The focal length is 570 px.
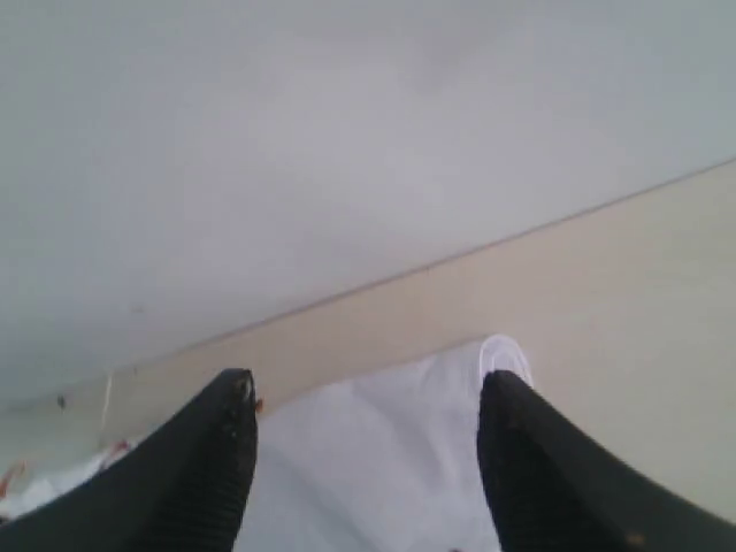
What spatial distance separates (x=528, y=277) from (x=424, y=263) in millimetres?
84

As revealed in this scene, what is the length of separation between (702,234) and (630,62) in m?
0.103

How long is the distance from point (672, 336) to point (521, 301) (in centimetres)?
8.6

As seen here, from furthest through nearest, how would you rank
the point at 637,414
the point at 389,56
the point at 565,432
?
the point at 637,414
the point at 389,56
the point at 565,432

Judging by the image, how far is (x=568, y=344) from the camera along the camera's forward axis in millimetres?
299

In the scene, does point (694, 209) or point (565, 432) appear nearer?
point (565, 432)

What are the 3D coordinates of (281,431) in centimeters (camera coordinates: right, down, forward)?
(-7.3, 15.5, 49.1)

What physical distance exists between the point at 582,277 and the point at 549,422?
22.6cm

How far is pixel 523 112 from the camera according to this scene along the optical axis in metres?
0.230

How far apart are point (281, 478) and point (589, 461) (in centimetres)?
43.1

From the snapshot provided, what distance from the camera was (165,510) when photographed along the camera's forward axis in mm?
70

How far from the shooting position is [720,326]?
0.802ft

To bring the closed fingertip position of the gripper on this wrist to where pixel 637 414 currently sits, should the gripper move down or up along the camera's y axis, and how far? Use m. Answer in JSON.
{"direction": "down", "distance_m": 0.043}

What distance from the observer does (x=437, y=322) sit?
0.379 meters

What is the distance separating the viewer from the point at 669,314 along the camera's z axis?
0.860ft

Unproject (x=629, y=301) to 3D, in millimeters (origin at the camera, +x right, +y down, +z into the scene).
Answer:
(128, 24, 278)

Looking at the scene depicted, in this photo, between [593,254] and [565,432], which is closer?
[565,432]

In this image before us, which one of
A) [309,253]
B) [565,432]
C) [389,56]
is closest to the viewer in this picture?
[565,432]

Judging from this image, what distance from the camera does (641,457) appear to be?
0.840ft

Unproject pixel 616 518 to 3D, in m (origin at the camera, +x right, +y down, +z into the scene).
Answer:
(0.030, 0.031, 0.068)

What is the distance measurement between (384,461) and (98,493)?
33.5cm

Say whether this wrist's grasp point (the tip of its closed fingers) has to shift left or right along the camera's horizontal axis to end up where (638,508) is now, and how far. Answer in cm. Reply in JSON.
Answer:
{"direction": "right", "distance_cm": 3.4}

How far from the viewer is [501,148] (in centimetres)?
25.7

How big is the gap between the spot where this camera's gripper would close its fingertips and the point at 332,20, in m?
0.121

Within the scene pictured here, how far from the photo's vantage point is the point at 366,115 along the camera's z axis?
0.762 ft

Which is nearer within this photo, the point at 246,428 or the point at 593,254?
the point at 246,428

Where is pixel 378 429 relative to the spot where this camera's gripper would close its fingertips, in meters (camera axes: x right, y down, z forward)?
(0.009, 0.093, 0.279)
